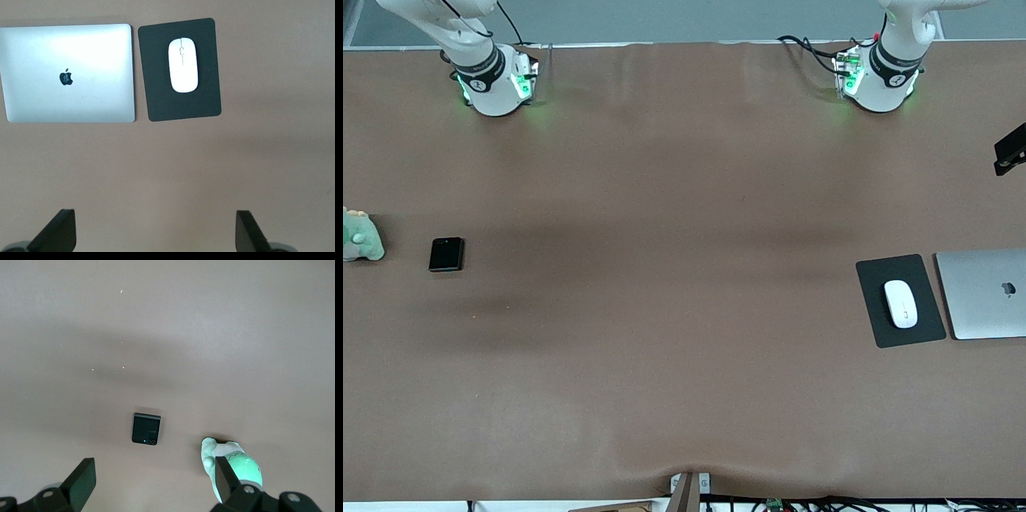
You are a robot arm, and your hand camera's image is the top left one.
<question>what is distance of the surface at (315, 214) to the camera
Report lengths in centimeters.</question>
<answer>I'd estimate 64.2 cm.</answer>
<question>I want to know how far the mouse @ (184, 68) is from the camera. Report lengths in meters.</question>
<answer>It's 0.576 m away.</answer>
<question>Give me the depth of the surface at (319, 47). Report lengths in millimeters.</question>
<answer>Around 558 mm.</answer>
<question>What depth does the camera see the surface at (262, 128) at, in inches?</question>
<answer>Maybe 23.9 in.</answer>
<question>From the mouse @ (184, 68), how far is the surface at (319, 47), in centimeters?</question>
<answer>~28.8 cm</answer>
